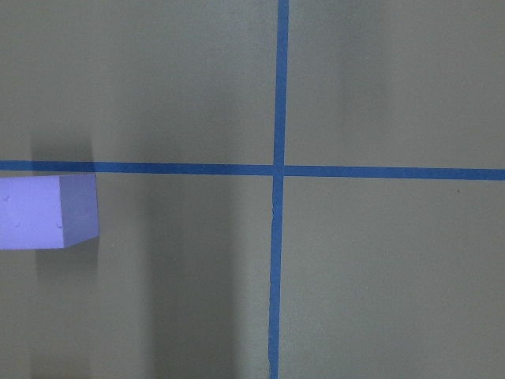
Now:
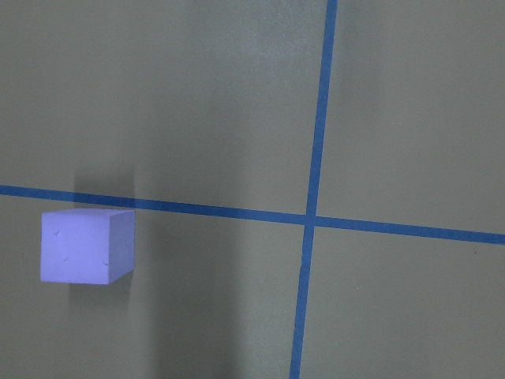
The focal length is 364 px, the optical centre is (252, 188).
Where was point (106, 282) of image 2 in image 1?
[62, 245]
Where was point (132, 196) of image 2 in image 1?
[91, 159]
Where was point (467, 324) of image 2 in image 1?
[454, 268]
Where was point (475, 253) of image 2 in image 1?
[458, 192]
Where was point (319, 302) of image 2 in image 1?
[294, 256]
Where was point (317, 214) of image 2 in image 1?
[285, 163]
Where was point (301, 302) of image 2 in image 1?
[275, 257]
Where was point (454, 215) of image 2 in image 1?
[433, 153]
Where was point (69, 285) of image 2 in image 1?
[36, 256]
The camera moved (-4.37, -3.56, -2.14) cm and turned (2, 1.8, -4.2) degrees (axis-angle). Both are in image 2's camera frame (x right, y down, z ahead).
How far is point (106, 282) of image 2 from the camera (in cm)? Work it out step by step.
Match in image 1: (62, 245)
Lens distortion: small
Corrected for the turn = (62, 245) rotated by (-2, -1.8, 4.2) degrees = (42, 244)
Parallax in x = 42 - 106 = -64 px
Pixels from centre = 42 - 252 = -210 px
Depth = (focal length * move right - pixels from centre * move ahead) / parallax = (364 * (-4.37) - (-210) * (-2.14)) / (-64) = (-1590.68 - 449.4) / (-64) = -2040.08 / (-64) = 31.9 cm
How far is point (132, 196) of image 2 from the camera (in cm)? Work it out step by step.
Match in image 1: (91, 159)
Lens distortion: small
Corrected for the turn = (91, 159) rotated by (-2, -1.8, 4.2) degrees = (80, 159)
Parallax in x = 80 - 132 = -52 px
Pixels from centre = 80 - 252 = -172 px
Depth = (focal length * move right - pixels from centre * move ahead) / parallax = (364 * (-4.37) - (-172) * (-2.14)) / (-52) = (-1590.68 - 368.08) / (-52) = -1958.76 / (-52) = 37.7 cm
